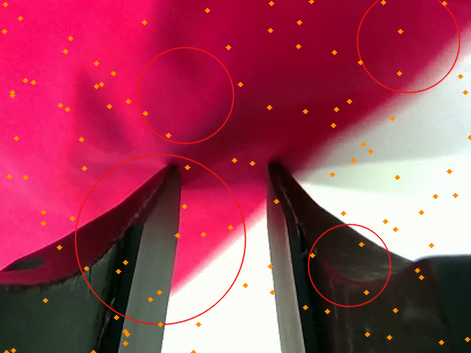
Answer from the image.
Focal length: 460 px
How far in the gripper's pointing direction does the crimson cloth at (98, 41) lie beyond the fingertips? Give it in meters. 0.013 m
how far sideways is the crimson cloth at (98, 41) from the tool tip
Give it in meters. 0.032 m to the left
